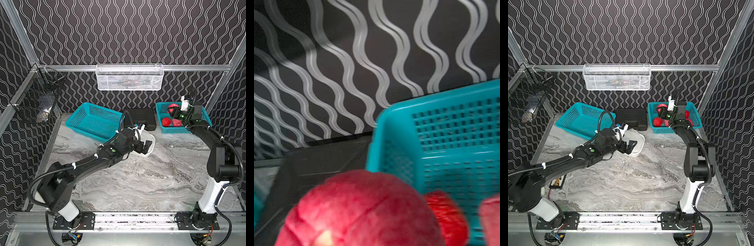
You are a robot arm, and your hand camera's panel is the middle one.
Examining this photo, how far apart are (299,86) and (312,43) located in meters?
0.09

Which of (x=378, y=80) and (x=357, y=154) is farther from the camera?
(x=357, y=154)

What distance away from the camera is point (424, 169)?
1.037ft

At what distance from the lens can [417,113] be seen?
277 millimetres

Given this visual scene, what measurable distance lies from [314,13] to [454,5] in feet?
0.52

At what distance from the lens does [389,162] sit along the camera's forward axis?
0.856 feet

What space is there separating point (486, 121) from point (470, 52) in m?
0.09

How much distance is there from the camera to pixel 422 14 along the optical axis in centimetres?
21.6

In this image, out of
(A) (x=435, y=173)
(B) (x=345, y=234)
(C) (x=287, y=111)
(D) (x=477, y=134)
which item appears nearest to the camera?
(B) (x=345, y=234)

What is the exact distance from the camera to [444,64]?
254 millimetres

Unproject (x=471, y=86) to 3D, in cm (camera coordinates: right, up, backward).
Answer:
(12.0, 4.3, -24.8)

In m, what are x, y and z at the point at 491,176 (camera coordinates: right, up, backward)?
(0.163, -0.072, -0.275)

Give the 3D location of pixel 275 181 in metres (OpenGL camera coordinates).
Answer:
(-0.199, -0.108, -0.361)

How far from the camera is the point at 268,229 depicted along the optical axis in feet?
0.97

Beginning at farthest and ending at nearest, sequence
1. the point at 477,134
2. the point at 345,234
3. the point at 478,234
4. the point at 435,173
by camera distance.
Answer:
the point at 435,173 > the point at 477,134 > the point at 478,234 > the point at 345,234

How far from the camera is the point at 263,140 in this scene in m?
0.49

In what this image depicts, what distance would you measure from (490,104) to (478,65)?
0.05 m

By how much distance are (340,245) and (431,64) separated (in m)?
0.24

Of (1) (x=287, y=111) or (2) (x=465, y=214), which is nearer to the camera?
(2) (x=465, y=214)

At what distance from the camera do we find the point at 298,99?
35.3 cm

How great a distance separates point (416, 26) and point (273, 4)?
0.581ft

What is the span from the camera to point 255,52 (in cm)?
29.3

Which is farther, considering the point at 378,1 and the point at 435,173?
the point at 435,173
